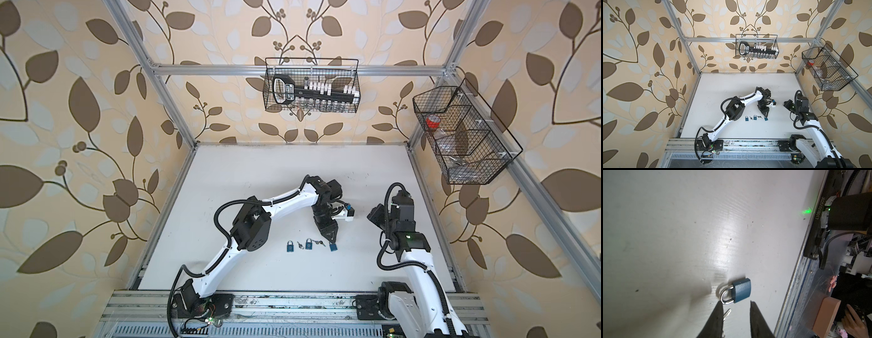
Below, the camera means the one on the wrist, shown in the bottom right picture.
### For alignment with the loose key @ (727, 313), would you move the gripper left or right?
left

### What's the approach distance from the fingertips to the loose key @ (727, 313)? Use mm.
17mm

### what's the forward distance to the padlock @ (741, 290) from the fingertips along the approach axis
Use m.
0.024m

